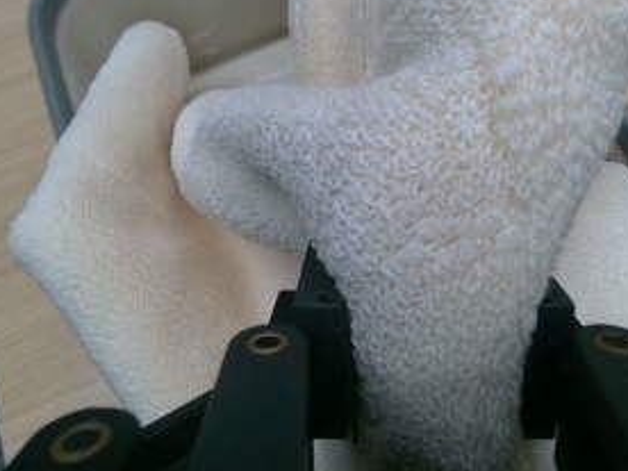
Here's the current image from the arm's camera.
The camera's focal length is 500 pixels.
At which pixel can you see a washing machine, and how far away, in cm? I can't answer that: there isn't a washing machine in the photo.
